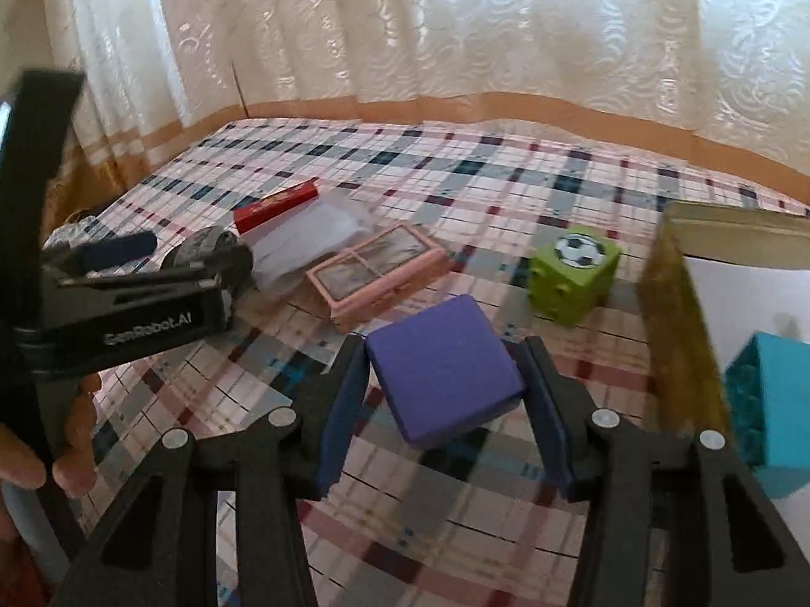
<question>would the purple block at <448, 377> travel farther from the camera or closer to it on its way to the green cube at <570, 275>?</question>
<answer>Farther.</answer>
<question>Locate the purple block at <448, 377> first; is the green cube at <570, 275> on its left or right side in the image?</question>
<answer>Right.</answer>
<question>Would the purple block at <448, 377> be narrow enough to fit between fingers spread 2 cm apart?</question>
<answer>Nope.</answer>
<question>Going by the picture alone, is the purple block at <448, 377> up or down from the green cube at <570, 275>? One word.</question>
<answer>Down.</answer>
